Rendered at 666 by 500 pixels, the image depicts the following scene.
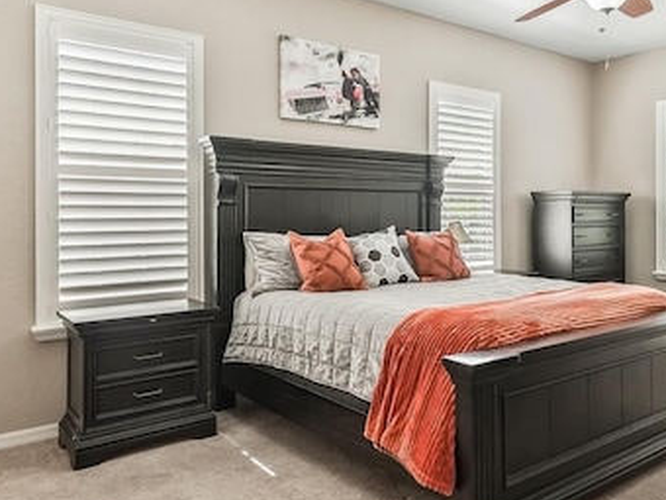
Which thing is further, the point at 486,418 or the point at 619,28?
the point at 619,28

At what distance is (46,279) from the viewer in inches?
139

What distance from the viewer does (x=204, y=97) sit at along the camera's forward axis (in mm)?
4036

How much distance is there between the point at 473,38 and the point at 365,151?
183cm

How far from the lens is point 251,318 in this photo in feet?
12.2

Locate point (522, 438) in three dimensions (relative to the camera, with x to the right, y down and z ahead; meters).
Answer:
(0.70, 0.69, 2.32)

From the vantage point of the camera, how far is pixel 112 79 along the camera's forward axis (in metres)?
3.69

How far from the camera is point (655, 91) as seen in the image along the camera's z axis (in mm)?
5918

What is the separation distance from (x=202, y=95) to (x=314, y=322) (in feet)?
5.78

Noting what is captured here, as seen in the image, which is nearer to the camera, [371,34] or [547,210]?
[371,34]

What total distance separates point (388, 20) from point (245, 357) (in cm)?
287

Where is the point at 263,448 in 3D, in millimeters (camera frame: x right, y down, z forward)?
(-347, 1015, 3366)

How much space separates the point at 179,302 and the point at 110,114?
115 cm

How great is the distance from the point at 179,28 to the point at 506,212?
3344mm

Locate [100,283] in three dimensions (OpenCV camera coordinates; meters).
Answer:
(-1.30, 0.18, 3.70)

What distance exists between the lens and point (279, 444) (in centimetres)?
341

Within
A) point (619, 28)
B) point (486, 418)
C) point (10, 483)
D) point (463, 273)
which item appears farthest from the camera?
point (619, 28)

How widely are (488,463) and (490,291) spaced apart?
1.41 metres

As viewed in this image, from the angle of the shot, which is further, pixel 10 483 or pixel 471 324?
pixel 10 483

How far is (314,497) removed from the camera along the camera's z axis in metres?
2.77

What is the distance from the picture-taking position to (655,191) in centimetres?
599

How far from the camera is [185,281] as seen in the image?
4.00 meters

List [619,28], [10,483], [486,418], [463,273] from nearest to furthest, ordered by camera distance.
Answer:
1. [486,418]
2. [10,483]
3. [463,273]
4. [619,28]
